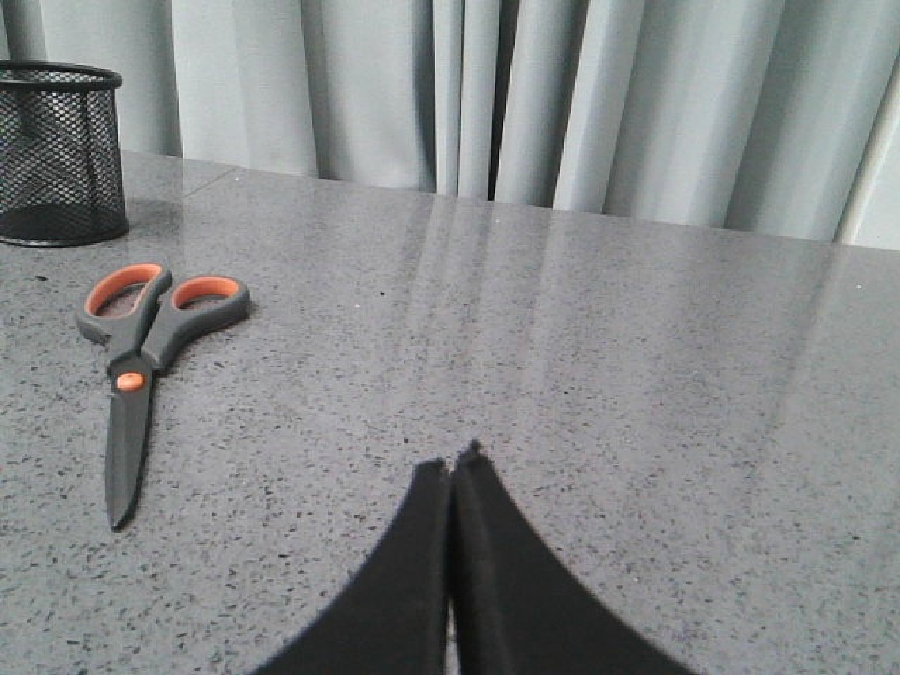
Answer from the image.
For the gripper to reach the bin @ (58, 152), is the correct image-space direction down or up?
Up.
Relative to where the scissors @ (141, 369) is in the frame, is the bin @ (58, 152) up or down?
Up.
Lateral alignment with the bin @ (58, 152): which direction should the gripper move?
Left.
